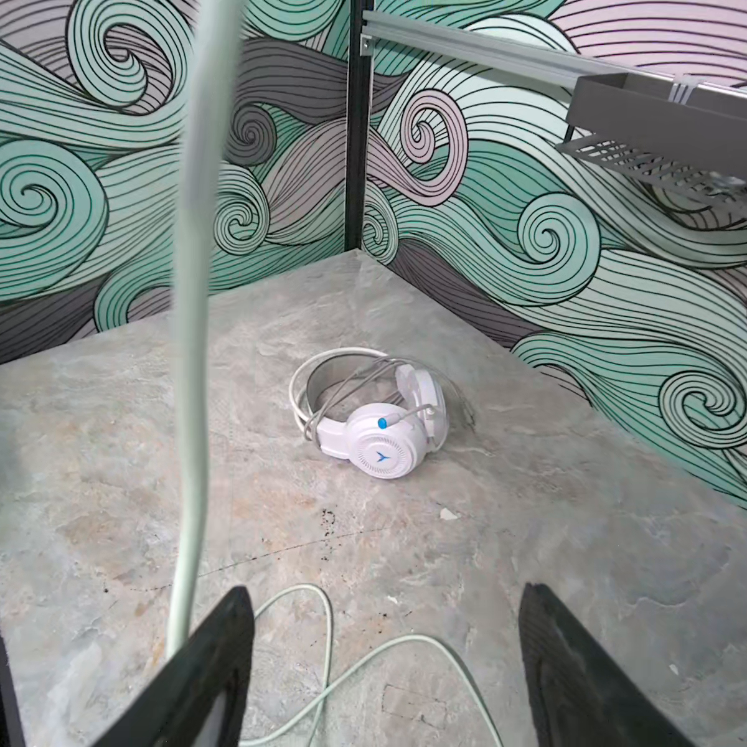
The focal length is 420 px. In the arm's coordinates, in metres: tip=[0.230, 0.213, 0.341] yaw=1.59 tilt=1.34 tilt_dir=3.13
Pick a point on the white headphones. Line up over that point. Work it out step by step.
White headphones: at (387, 437)
Going straight down, the gripper lands: below the image
Offset right in the image ≈ 0.036 m
Offset up in the image ≈ 0.271 m
Image right, in the arm's axes = (cos(yaw), sin(yaw)) = (cos(1.59), sin(1.59)) = (-0.019, 1.000)
Image up, in the arm's axes = (-sin(yaw), cos(yaw)) = (-1.000, -0.019)
Move = offset right · image right + offset up · image up = 0.036 · (-0.019, 1.000) + 0.271 · (-1.000, -0.019) = (-0.272, 0.031) m
New position = tip + move = (0.230, 0.213) + (-0.272, 0.031) = (-0.042, 0.244) m
Length of the move = √((-0.272)² + 0.031²) = 0.274 m
Lined up before moving (within 0.02 m)? 0.274 ≥ 0.02, so no
